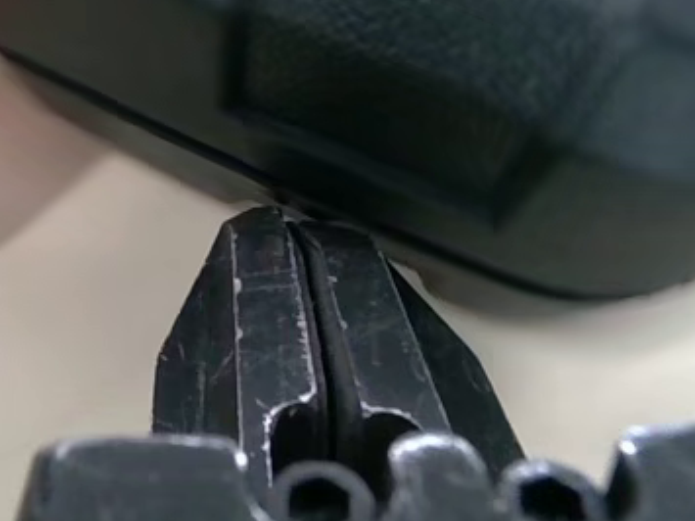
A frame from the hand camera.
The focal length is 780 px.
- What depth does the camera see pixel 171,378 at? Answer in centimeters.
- Approximately 6.7 centimeters.
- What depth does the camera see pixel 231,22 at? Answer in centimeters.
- 7.3 centimeters or so.
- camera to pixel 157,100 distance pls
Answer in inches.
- Estimated at 3.5 inches.
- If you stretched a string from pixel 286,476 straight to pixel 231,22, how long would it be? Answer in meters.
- Around 0.042 meters, point to point.
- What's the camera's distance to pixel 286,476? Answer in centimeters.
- I'd estimate 5.6 centimeters.
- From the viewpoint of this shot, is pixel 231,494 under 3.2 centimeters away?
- no
